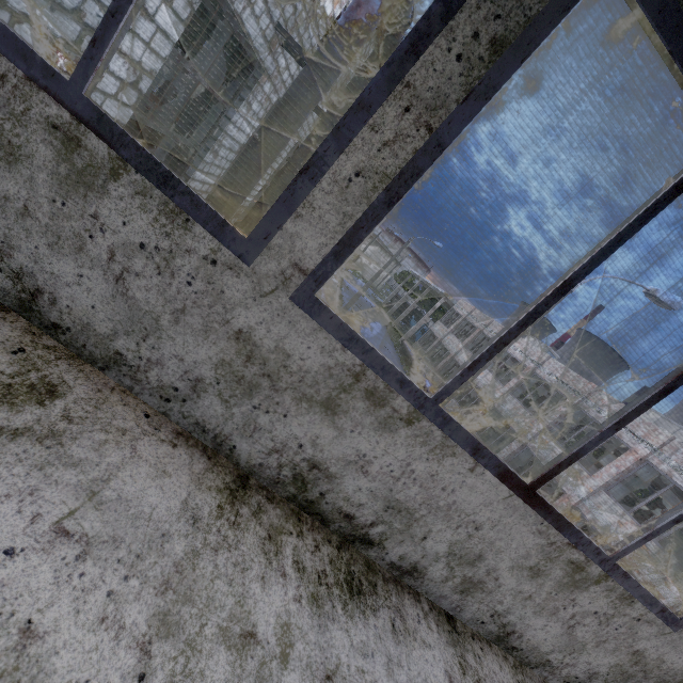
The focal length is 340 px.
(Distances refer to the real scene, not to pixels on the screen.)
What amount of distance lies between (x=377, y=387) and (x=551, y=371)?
80.2 feet

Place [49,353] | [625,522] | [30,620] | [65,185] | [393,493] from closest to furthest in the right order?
1. [30,620]
2. [65,185]
3. [49,353]
4. [393,493]
5. [625,522]

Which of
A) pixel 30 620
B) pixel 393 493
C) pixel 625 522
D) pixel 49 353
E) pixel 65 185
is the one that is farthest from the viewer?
pixel 625 522

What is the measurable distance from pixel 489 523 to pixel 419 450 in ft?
1.95

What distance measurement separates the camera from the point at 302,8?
21.5 feet

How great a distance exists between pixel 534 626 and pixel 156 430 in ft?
7.90

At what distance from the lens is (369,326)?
37.0m

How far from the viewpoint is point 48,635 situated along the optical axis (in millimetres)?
817

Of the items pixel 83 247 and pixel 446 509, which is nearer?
pixel 83 247

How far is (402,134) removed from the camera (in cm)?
118

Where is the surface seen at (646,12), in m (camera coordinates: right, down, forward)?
(0.96, -1.03, 1.07)

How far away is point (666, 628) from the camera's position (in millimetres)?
2029

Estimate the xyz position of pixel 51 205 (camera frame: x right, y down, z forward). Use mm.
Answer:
(-1070, -503, 1262)

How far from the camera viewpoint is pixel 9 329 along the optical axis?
132 cm

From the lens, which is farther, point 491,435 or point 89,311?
point 491,435

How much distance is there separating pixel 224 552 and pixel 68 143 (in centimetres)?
157

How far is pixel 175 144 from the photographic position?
8062 millimetres

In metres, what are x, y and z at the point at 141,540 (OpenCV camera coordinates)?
(-0.65, 0.65, 1.11)

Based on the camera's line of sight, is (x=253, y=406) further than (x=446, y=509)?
No

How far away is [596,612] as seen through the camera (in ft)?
6.51

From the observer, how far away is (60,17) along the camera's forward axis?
3203 millimetres

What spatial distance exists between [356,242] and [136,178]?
0.83 metres

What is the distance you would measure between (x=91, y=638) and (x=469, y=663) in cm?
186
